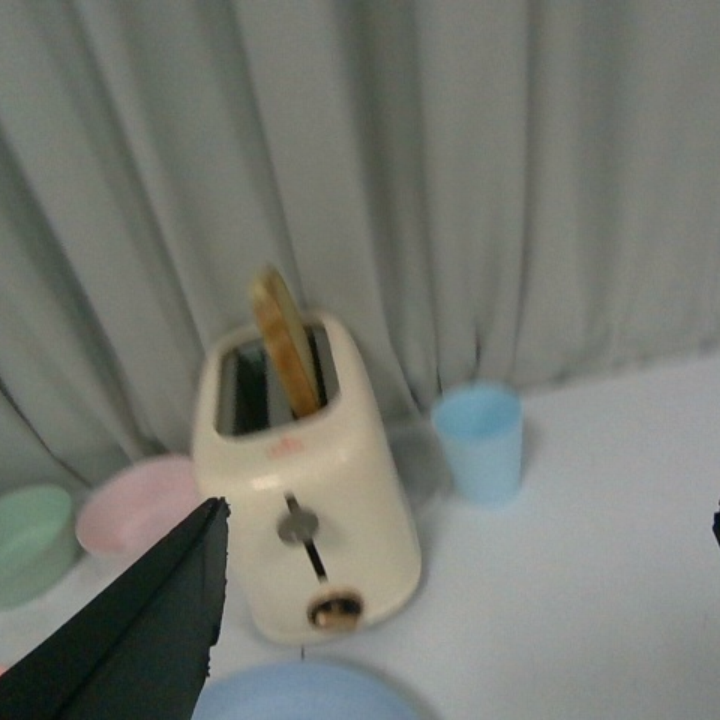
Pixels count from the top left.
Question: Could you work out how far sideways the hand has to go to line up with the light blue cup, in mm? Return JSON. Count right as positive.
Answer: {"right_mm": 60}

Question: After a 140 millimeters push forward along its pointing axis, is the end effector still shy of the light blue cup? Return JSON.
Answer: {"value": true}

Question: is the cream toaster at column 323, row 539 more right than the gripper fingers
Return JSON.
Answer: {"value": false}

